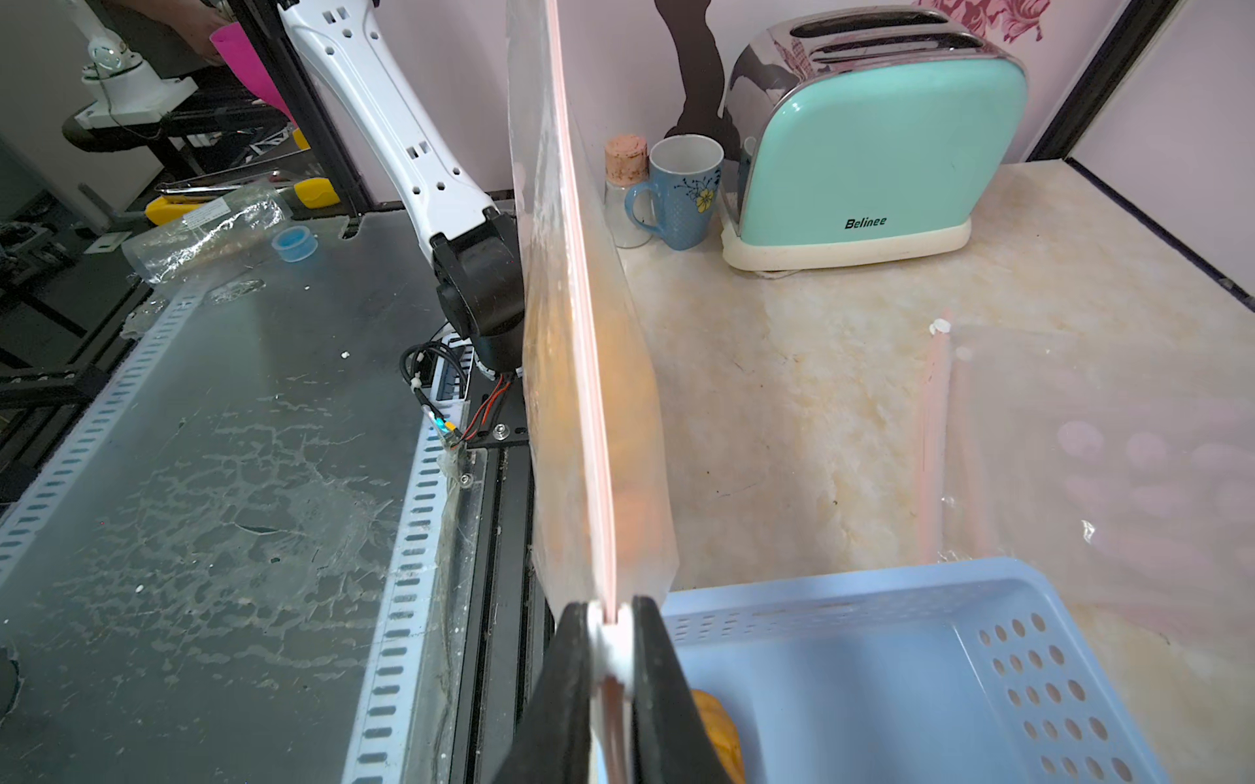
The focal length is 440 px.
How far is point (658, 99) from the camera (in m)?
0.590
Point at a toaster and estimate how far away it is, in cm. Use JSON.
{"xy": [873, 104], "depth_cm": 38.6}
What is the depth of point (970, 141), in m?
0.412
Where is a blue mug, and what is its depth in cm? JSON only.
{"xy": [686, 159], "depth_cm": 50.9}
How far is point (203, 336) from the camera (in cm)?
52.1
